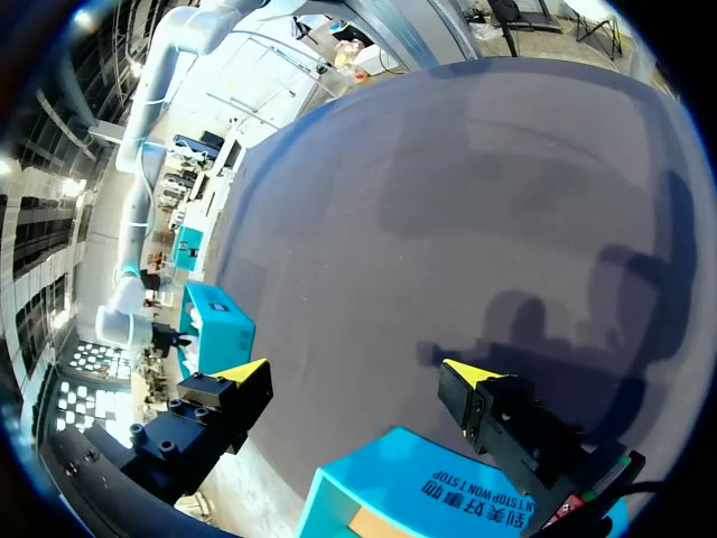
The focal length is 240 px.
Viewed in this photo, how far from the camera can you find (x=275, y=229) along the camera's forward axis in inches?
22.00

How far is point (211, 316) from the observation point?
0.47 metres

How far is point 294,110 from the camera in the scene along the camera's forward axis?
2.49 metres

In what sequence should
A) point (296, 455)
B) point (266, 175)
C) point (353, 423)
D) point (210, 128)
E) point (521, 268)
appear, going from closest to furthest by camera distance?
point (521, 268), point (353, 423), point (296, 455), point (266, 175), point (210, 128)

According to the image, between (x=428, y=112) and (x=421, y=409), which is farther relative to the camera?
(x=428, y=112)

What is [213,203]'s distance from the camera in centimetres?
137.3

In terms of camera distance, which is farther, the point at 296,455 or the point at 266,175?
the point at 266,175

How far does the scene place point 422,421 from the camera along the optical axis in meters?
0.24

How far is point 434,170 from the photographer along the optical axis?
30.3 centimetres

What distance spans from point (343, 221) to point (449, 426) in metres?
0.35

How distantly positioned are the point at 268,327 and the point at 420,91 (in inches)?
23.28

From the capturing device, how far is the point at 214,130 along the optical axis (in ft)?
11.51

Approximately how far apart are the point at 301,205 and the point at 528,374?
0.51 m

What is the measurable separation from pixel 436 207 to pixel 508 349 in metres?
0.20

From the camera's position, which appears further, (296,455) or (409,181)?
(296,455)

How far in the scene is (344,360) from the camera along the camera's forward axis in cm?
34.1

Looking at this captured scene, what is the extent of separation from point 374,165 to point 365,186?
0.04 metres

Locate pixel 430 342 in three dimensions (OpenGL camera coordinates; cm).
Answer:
(8.9, -8.1, -26.4)

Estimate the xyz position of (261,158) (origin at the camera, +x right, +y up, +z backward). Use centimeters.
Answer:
(-36.0, 44.5, -77.9)

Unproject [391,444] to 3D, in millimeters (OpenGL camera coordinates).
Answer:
(41, -194, -218)

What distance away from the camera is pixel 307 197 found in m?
0.49

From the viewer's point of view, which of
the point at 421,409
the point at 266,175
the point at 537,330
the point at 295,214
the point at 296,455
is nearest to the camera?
the point at 537,330

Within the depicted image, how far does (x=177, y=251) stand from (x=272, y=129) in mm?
2138
